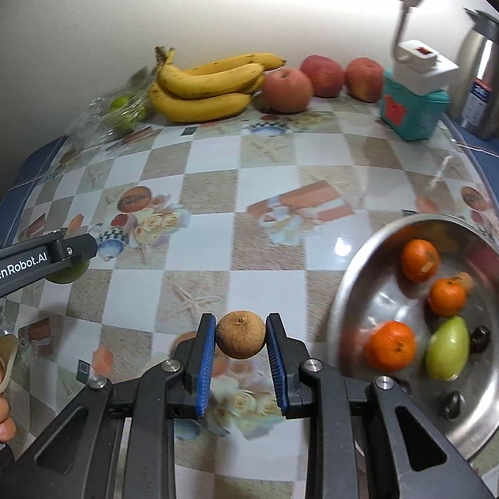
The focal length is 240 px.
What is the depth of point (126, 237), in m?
0.25
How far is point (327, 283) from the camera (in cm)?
19.4
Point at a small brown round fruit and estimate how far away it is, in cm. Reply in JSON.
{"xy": [240, 334], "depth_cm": 10.8}
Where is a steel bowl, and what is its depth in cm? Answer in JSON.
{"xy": [341, 303], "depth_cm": 15.4}
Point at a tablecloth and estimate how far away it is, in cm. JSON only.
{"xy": [271, 178], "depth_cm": 24.9}
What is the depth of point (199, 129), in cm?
31.2
